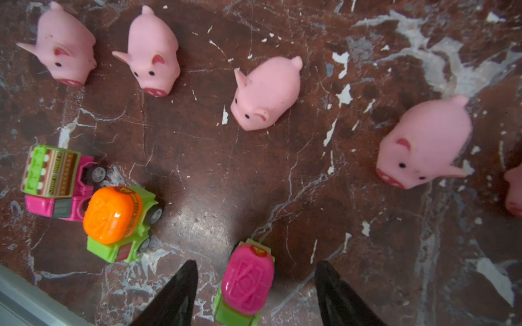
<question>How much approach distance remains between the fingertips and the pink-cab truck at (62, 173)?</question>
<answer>Roughly 1.8 in.</answer>
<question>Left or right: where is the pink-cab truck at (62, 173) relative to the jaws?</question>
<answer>Left.</answer>
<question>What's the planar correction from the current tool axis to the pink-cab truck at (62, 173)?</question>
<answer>Left by 4.9 in; up by 1.1 in.</answer>
